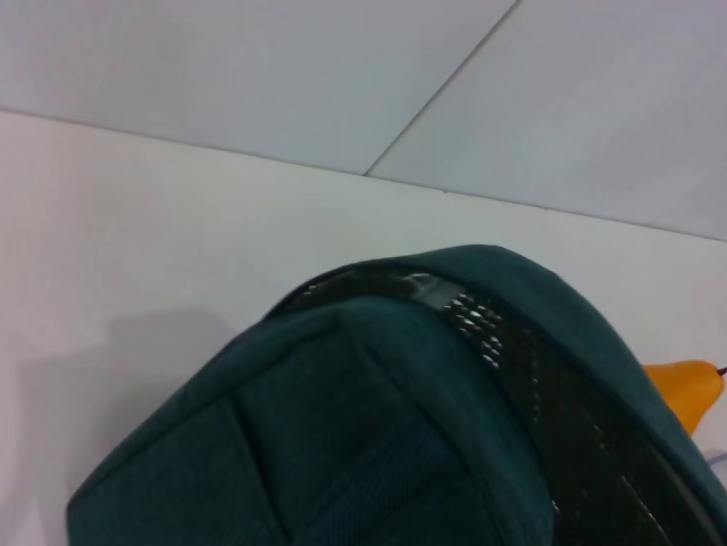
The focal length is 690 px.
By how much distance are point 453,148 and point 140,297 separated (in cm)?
26.6

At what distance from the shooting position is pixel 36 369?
307 millimetres

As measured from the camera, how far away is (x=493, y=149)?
0.533 metres

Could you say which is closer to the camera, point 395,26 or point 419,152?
point 395,26

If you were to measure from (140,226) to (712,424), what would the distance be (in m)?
0.524

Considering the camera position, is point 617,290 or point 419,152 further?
point 617,290

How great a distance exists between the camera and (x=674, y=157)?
62.8cm

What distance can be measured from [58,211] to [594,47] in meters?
0.343

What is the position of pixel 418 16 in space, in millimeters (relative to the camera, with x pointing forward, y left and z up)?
(387, -34, 144)

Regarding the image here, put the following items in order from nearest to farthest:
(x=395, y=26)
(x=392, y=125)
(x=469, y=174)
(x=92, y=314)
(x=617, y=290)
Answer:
(x=92, y=314)
(x=395, y=26)
(x=392, y=125)
(x=469, y=174)
(x=617, y=290)

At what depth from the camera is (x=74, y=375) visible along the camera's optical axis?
315mm

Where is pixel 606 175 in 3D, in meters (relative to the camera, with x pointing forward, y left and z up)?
(0.623, -0.223, 0.090)

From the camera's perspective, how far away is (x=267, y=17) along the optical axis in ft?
1.176

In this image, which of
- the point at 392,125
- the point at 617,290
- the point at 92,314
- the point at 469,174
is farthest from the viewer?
the point at 617,290

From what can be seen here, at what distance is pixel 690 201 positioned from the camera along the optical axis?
0.725 m

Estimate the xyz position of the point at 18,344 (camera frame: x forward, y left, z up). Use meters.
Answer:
(0.308, 0.149, -0.030)

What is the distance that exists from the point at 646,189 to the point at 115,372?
53.8cm

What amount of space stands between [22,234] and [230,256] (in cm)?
11.0

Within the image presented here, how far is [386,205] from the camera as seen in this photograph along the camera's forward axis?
0.515 metres

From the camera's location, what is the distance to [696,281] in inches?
29.96

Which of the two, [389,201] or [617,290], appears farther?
[617,290]

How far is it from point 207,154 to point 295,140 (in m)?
0.059

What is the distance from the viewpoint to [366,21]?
379 millimetres
